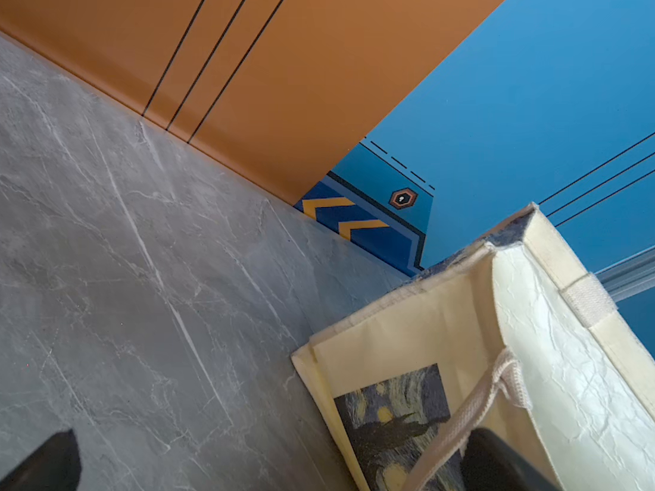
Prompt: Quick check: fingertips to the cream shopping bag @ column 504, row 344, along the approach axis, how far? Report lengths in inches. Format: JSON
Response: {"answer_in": 5.8}

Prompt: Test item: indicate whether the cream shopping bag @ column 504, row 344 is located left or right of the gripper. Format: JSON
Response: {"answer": "right"}

